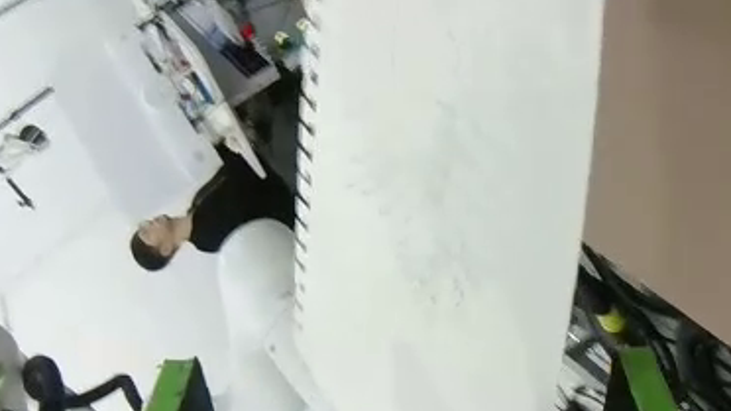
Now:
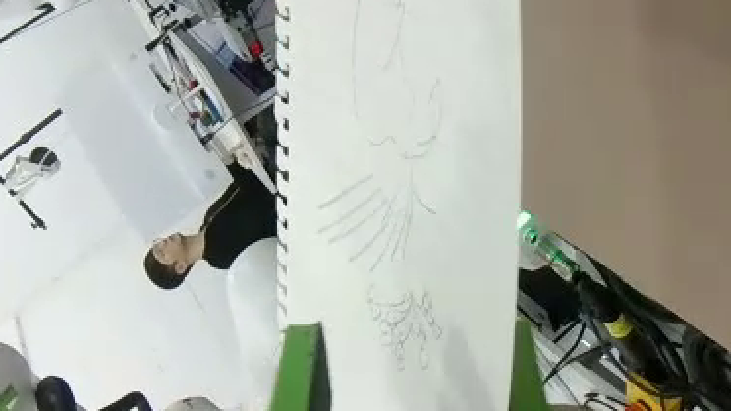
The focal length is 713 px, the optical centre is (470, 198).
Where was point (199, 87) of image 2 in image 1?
[190, 69]
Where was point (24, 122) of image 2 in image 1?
[14, 100]
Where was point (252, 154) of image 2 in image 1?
[242, 138]
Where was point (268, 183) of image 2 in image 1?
[256, 167]
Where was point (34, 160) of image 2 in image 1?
[23, 137]
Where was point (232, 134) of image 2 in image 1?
[223, 117]
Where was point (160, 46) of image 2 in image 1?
[152, 26]
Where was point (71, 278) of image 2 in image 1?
[57, 257]
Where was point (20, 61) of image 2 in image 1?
[11, 38]
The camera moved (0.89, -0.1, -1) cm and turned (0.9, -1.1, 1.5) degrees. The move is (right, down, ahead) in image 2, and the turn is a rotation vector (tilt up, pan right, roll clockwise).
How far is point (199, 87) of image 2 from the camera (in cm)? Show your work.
Match in image 1: (190, 69)
Lens distortion: too large to triangulate
Depth by eye ~ 234.0 cm
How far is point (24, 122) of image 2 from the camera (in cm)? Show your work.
Match in image 1: (14, 100)
Lens distortion: too large to triangulate
Depth by eye ~ 237.5 cm
